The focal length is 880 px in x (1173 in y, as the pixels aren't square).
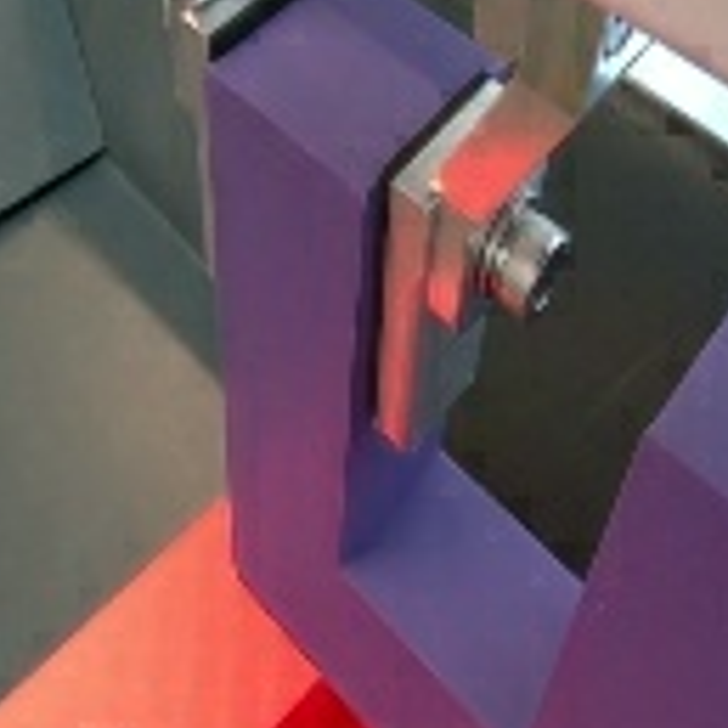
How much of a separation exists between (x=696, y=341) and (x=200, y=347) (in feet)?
0.738

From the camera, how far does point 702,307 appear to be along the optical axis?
0.954 ft

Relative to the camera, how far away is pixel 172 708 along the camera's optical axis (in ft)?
0.872

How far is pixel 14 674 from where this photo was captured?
0.324 meters

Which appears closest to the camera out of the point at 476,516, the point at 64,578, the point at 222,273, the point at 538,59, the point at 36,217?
the point at 538,59

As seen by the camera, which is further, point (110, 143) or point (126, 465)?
point (110, 143)

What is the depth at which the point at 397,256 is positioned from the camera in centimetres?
12.4

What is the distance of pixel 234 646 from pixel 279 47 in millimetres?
182

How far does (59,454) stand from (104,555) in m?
0.048

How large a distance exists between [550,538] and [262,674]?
0.128 meters

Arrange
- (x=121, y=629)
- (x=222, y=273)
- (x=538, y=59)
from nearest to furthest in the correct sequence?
(x=538, y=59) < (x=222, y=273) < (x=121, y=629)

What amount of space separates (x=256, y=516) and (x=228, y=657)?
0.112 m

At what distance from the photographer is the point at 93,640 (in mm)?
277

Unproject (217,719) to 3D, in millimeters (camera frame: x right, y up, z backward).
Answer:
(-46, -83, -265)

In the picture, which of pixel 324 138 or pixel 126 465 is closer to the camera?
pixel 324 138

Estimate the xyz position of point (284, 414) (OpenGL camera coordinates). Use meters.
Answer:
(-0.014, -0.007, -0.155)

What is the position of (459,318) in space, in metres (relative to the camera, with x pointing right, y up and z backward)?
(0.013, 0.004, -0.122)

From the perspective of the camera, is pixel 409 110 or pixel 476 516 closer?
pixel 409 110

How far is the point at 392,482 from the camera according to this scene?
0.547 feet

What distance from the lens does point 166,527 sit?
36.6 centimetres

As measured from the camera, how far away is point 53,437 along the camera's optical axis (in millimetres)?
387

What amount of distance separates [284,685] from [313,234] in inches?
6.79

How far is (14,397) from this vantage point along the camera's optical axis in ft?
1.302
